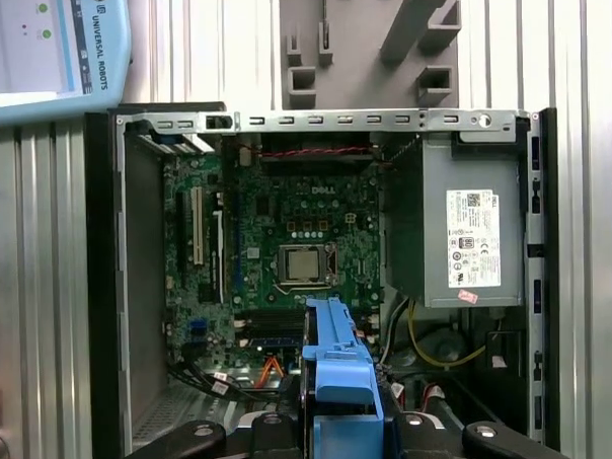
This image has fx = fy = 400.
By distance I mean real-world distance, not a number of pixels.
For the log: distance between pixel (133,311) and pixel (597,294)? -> Straight line: 20.6 inches.
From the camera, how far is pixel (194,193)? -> 17.6 inches, roughly.
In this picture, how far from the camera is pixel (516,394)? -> About 13.0 inches.
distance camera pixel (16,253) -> About 18.5 inches.
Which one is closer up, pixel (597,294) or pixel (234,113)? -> The nearer one is pixel (234,113).
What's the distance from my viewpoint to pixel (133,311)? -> 14.0 inches, roughly.
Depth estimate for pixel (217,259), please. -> 15.2 inches or so.
